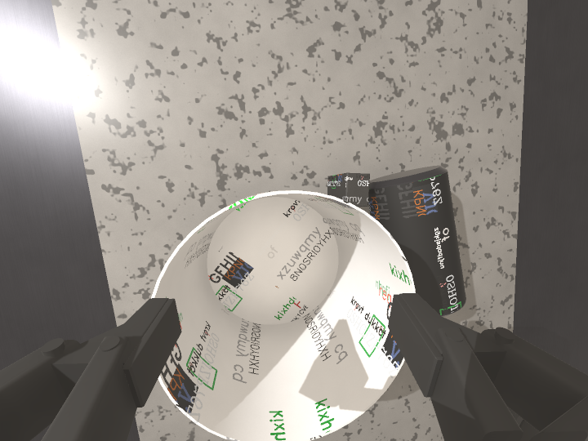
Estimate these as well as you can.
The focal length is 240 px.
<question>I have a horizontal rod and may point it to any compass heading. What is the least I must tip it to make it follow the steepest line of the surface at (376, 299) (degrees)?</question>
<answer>89</answer>
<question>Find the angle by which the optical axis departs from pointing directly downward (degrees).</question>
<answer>12</answer>
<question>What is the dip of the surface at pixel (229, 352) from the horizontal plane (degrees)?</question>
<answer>87</answer>
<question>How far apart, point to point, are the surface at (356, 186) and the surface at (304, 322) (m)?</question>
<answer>0.14</answer>
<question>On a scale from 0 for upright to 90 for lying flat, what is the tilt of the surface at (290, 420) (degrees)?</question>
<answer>0</answer>
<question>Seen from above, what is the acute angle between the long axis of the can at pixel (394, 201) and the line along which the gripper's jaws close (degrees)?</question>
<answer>76</answer>
